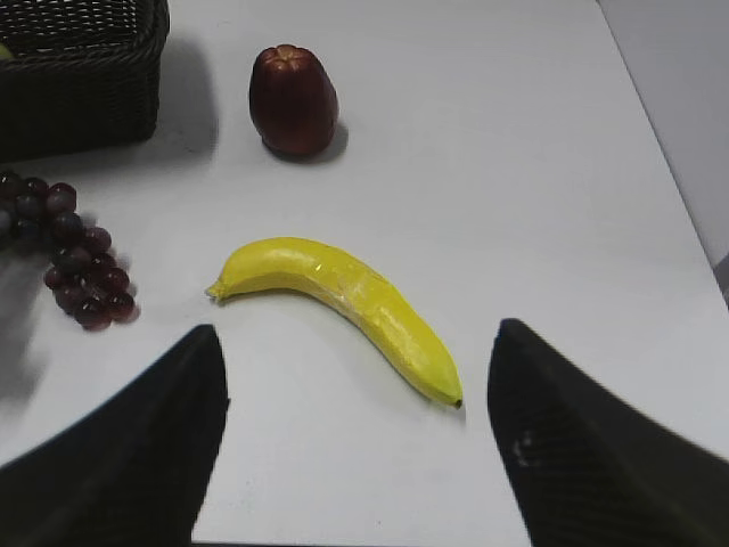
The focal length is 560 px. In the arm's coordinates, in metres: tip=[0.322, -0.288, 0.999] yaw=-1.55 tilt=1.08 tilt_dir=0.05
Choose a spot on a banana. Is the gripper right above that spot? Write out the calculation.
Banana: at (343, 309)
Where the gripper would land: (376, 544)
Error right in the picture ≈ -0.016 m
Error up in the picture ≈ 0.119 m
Picture right, in the arm's axes = (cos(yaw), sin(yaw)) = (cos(-1.55), sin(-1.55)) = (0.021, -1.000)
Picture up, in the arm's axes = (-sin(yaw), cos(yaw)) = (1.000, 0.021)
Move = error right × picture right + error up × picture up = -0.016 × (0.021, -1.000) + 0.119 × (1.000, 0.021) = (0.119, 0.018) m
Goal = tip + move = (0.322, -0.288) + (0.119, 0.018) = (0.441, -0.270) m
Distance to move = √(0.119² + 0.018²) = 0.120 m
Lined up (within 0.02 m)? 0.120 ≥ 0.02, so no
